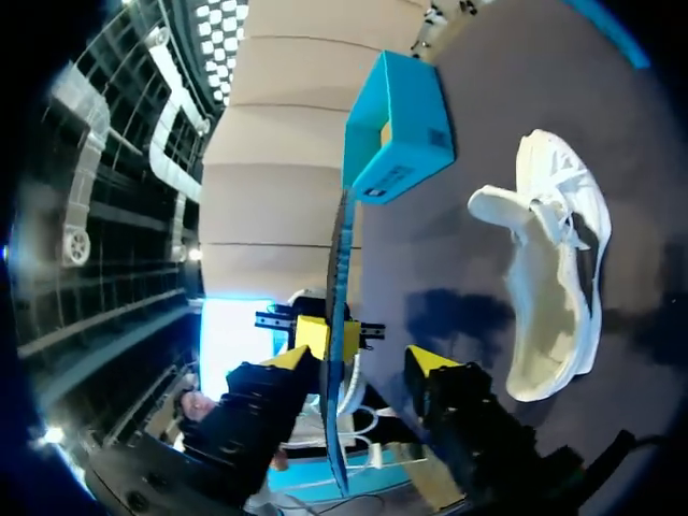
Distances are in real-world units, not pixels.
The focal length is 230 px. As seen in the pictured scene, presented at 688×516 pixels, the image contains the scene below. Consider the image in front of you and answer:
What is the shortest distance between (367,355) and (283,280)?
4.170 feet

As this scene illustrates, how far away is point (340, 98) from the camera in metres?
1.83

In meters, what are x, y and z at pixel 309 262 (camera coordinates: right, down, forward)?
(-0.425, -0.015, 1.902)

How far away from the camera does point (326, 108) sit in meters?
1.88

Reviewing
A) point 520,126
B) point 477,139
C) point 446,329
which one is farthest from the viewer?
point 446,329

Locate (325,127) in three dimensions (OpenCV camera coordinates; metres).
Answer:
(-0.312, -1.269, 1.806)

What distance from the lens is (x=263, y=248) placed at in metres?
1.78

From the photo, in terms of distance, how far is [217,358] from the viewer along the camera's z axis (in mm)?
1431

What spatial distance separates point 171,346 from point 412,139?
736.5 centimetres

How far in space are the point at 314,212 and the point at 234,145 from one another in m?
0.93

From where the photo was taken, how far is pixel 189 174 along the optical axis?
501.9cm

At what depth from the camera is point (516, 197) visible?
0.11 m

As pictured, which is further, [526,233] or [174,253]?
[174,253]

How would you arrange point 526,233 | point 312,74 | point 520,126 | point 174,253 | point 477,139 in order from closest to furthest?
point 526,233 < point 520,126 < point 477,139 < point 312,74 < point 174,253

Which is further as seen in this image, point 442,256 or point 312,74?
point 312,74

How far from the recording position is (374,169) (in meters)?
0.46

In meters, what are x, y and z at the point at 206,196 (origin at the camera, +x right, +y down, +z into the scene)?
(-1.265, -0.570, 1.518)

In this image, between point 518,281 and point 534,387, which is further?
point 518,281

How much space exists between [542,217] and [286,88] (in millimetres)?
2402

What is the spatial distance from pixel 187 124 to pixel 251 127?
5.36 metres

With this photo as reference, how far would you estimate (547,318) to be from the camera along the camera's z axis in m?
0.17

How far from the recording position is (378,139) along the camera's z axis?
708mm

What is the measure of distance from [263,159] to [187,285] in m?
6.29
